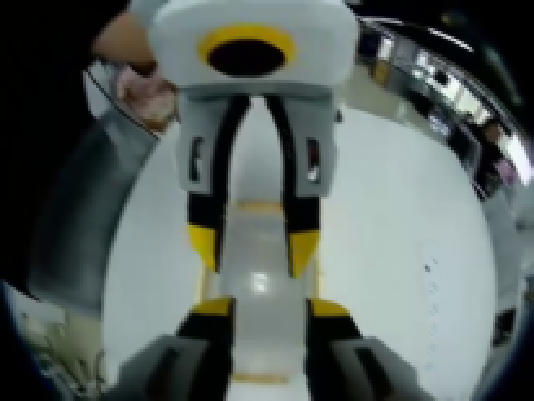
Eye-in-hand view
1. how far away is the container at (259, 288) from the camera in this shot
21.1 centimeters
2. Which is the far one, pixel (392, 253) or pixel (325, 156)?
pixel (392, 253)
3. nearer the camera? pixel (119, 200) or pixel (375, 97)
pixel (119, 200)
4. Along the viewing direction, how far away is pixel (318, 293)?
20.8 centimeters
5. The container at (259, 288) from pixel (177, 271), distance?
11.8 centimeters
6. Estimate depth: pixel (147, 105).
64.4 centimeters
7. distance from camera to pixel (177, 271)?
21.6 centimeters
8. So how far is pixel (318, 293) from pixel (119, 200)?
41.3 centimeters
